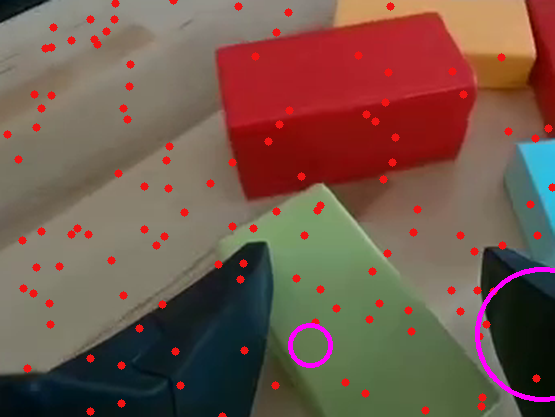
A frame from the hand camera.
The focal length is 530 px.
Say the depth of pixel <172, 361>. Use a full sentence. The estimated depth of pixel <172, 361> from the camera is 6.5 cm.
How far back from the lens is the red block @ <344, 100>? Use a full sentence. Along the camera's viewing axis, the red block @ <344, 100> is 11.4 cm out.
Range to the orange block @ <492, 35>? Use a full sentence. The photo places the orange block @ <492, 35> at a depth of 13.8 cm.
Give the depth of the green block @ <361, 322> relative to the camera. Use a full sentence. In this image, the depth of the green block @ <361, 322> is roughly 10.0 cm.
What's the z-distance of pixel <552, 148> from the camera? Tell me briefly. The z-distance from the camera to pixel <552, 148> is 11.4 cm.
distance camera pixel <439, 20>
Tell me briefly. The z-distance from the camera to pixel <439, 20> is 12.3 cm.
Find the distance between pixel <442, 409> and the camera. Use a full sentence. As far as I can tell, pixel <442, 409> is 9.0 cm from the camera.
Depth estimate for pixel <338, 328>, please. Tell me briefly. Pixel <338, 328> appears at a camera distance of 10.0 cm.
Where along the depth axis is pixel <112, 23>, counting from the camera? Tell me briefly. Looking through the camera, pixel <112, 23> is about 17.9 cm away.
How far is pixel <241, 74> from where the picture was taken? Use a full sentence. Seen from the camera, pixel <241, 74> lies at a depth of 12.1 cm.
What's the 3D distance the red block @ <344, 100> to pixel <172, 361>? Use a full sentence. A string stretched from the red block @ <344, 100> to pixel <172, 361> would measure 6.9 cm.
